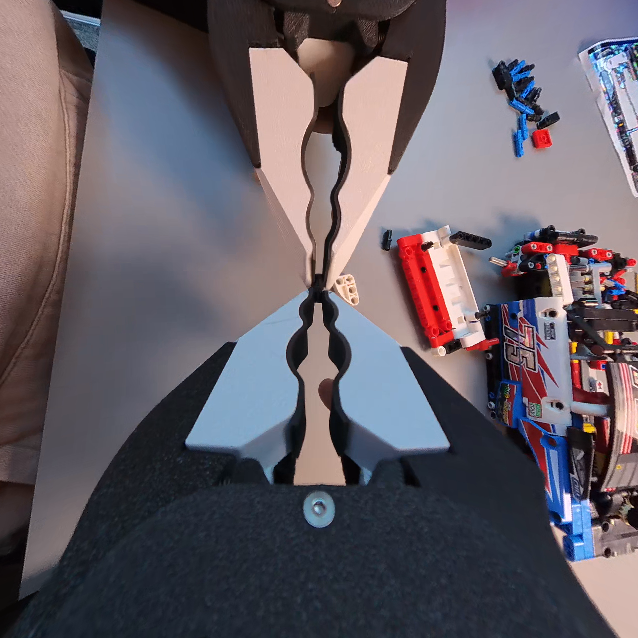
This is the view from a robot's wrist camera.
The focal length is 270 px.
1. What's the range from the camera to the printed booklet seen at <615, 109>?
About 28.3 cm from the camera.
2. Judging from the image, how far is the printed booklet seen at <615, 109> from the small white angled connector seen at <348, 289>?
My estimate is 35.6 cm.
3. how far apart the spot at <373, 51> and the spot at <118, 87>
It's about 17.9 cm.
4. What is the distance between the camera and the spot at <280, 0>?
Looks like 9.7 cm.
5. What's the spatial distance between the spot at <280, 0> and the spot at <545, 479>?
Just about 29.1 cm.
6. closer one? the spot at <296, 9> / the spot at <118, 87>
the spot at <296, 9>
